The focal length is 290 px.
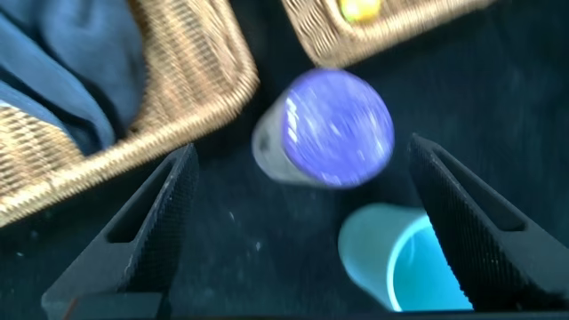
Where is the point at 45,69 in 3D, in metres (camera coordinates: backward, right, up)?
(-0.169, -0.139, 0.053)

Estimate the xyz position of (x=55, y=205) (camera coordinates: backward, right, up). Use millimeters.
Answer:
(-217, -171, -36)

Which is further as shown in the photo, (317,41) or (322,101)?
(317,41)

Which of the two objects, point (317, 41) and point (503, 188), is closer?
point (317, 41)

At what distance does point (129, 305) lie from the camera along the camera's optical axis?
59 millimetres

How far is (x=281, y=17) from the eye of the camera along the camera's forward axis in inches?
10.39

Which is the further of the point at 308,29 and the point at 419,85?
the point at 419,85

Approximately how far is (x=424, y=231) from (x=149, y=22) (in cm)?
28.3

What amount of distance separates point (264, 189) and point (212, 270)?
80 mm

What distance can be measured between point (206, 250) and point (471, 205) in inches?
8.10

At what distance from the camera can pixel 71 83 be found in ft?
0.579

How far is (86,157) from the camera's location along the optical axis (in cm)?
19.9

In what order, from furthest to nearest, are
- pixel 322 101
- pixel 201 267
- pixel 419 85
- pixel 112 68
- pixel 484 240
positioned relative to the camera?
pixel 419 85
pixel 201 267
pixel 112 68
pixel 322 101
pixel 484 240

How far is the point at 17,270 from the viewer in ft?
0.687

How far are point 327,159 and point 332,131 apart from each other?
15mm

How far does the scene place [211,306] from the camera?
9.37 inches

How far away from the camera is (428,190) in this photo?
0.104 m

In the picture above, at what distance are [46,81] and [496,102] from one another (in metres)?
0.410

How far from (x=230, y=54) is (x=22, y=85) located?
127 mm

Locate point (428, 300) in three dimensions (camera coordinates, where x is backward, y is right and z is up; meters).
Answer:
(-0.212, 0.111, -0.106)

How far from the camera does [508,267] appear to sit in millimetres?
68

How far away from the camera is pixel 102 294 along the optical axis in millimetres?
61

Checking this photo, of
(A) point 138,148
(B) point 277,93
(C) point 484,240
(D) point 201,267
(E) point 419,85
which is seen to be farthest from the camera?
(E) point 419,85
